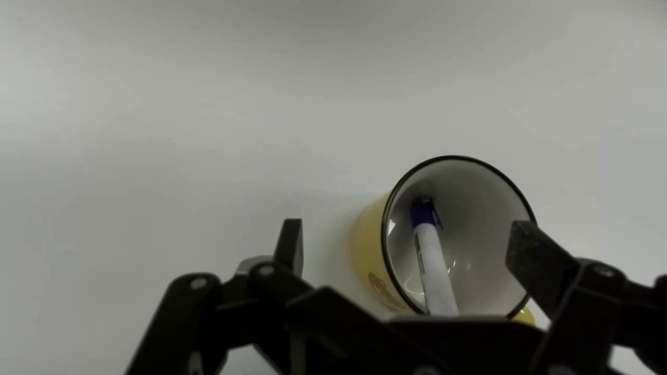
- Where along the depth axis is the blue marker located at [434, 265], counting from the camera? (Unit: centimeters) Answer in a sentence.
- That's 20.5 cm.
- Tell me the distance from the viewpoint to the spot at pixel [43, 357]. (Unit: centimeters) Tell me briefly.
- Around 22.4 cm.
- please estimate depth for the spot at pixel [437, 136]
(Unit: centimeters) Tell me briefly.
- Roughly 31.2 cm from the viewpoint.
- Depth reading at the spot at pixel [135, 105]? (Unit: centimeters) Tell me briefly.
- About 26.7 cm.
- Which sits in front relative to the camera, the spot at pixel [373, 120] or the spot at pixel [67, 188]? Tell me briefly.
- Going with the spot at pixel [67, 188].
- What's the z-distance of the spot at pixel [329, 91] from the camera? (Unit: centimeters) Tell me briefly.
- About 30.0 cm.
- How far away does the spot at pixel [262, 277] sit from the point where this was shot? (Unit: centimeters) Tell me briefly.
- Depth: 11.2 cm.
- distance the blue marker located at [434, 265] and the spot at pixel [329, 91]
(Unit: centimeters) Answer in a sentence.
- It's about 16.2 cm.
